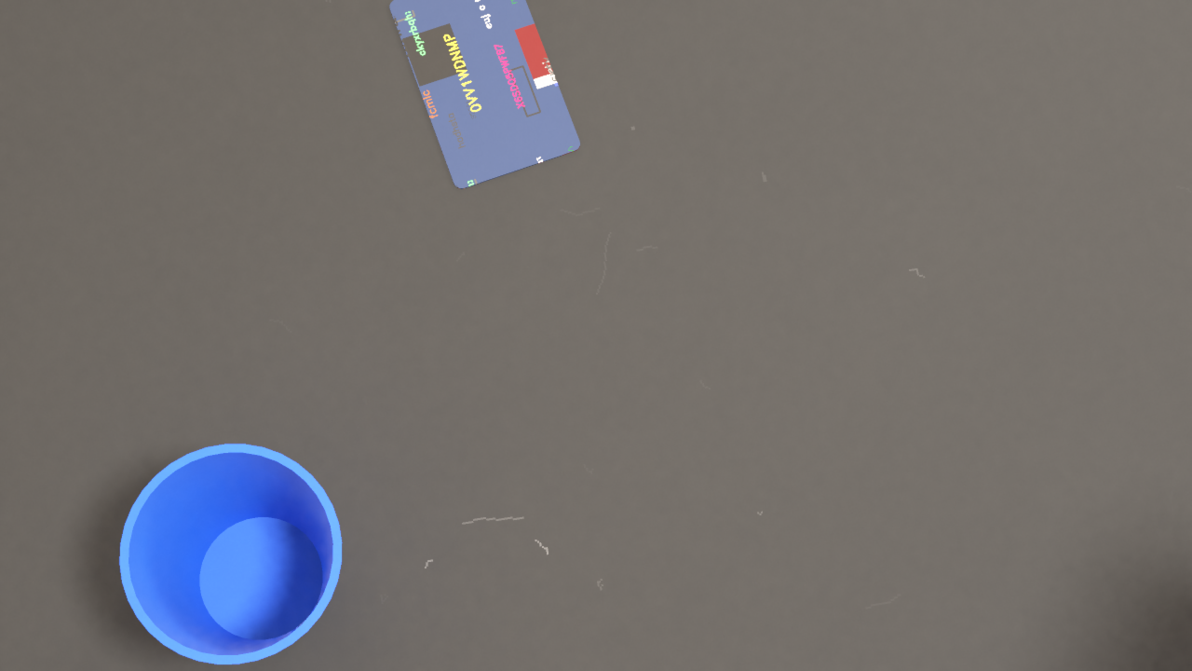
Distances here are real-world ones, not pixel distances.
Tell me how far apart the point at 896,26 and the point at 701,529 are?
22.6cm

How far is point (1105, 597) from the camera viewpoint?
74.5 cm

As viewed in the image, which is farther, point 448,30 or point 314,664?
point 448,30

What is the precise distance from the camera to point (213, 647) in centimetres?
66.8

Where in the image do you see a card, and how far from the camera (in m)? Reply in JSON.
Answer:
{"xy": [485, 85], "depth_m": 0.783}

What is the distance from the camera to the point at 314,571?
2.398ft

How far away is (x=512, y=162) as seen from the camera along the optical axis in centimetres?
77.5

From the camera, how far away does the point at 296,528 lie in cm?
73.4

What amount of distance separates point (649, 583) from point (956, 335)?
6.26 inches

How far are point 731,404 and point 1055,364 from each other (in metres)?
0.131

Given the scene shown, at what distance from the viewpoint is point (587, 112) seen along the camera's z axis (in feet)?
2.567

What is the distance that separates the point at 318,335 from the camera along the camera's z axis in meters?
0.756

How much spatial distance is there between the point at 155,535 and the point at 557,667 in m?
0.161

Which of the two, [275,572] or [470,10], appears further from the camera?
[470,10]

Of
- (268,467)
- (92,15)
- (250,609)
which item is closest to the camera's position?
(268,467)

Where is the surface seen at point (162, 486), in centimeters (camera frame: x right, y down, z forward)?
(-14.9, 5.2, 65.9)

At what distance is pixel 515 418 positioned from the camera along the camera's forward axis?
752 millimetres

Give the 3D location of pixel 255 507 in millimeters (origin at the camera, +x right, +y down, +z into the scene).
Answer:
(-128, 65, 722)
